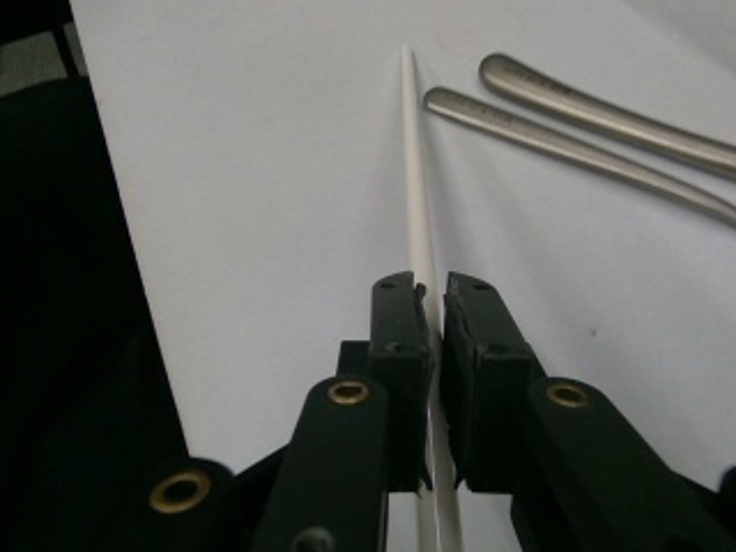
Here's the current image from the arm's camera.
By my estimate, the spot at [587, 224] is 16.4 centimetres from the camera.
Between the spot at [10, 141] and the spot at [566, 106], the distance is 31.9 centimetres.
The z-distance from the camera to the spot at [610, 226] is 16.2 centimetres.
Between the spot at [10, 141] and the spot at [566, 106], the lens is nearest to the spot at [566, 106].
As for the spot at [495, 458] and the spot at [403, 83], the farther away is the spot at [403, 83].
The camera is separated from the spot at [376, 185] by 18.5 centimetres.
